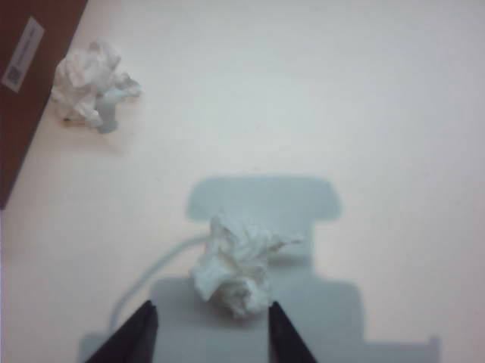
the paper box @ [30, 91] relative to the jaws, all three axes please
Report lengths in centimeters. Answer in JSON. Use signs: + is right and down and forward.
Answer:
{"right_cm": -12.2, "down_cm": -2.0, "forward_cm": 13.7}
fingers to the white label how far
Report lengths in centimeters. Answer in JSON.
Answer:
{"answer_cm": 18.5}
